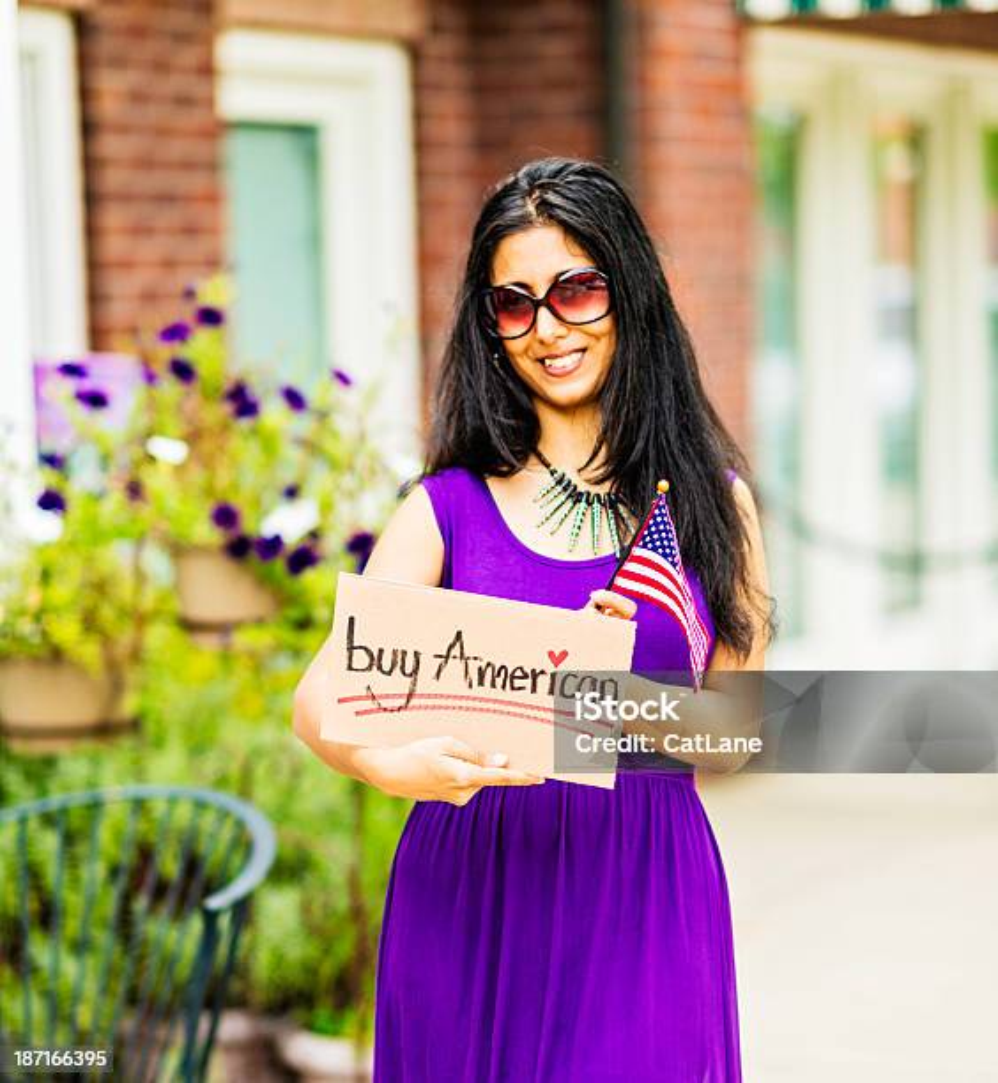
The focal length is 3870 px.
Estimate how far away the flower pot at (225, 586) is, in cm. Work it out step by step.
Opposite edges: (177, 601), (275, 601)
Physical size ≈ 19.0 cm
Size in the image = 275 - 177 = 98 px
Distance = focal length · physical size / size in the image = 3870 · 19.0 / 98 = 750.3 cm
